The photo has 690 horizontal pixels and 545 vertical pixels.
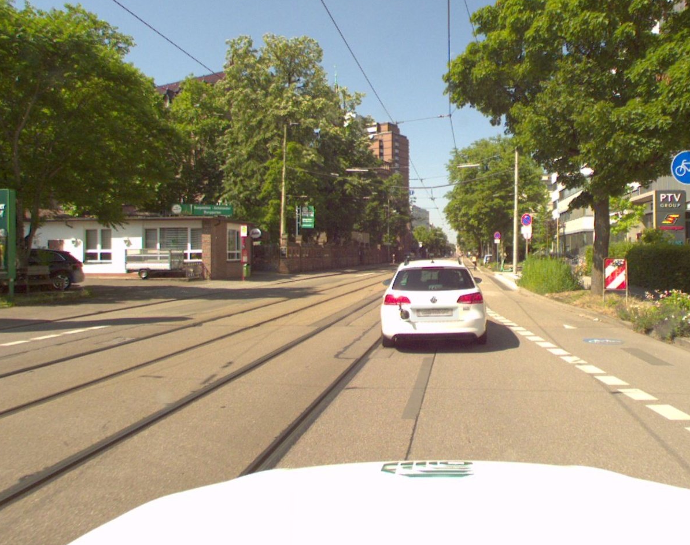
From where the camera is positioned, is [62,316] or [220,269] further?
[220,269]

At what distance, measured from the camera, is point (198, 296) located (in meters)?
22.4

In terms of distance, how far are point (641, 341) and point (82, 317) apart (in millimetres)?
13433

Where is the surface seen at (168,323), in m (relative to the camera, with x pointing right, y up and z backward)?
(-3.92, -1.13, -13.57)

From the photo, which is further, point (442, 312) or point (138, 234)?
point (138, 234)

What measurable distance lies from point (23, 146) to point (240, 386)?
789 inches

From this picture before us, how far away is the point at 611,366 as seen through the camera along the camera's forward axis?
7224 mm

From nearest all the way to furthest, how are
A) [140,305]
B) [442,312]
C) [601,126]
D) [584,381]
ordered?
1. [584,381]
2. [442,312]
3. [601,126]
4. [140,305]

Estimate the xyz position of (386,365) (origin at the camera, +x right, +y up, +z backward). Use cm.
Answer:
(63, -127, -787)

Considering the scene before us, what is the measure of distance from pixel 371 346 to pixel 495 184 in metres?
40.7

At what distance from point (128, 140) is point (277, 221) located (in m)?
27.1

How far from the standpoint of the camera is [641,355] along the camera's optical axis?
313 inches

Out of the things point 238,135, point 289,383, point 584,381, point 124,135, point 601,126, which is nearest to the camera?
point 584,381

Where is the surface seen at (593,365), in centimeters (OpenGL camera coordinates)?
(342, -126, -734)

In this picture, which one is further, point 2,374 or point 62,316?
point 62,316

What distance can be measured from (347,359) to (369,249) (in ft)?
227

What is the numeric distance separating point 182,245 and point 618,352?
2845 centimetres

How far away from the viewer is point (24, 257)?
68.6 feet

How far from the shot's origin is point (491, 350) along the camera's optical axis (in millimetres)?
8722

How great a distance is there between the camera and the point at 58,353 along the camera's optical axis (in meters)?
9.71

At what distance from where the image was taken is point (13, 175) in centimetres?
2051

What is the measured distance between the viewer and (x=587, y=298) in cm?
1577

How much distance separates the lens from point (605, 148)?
9992mm
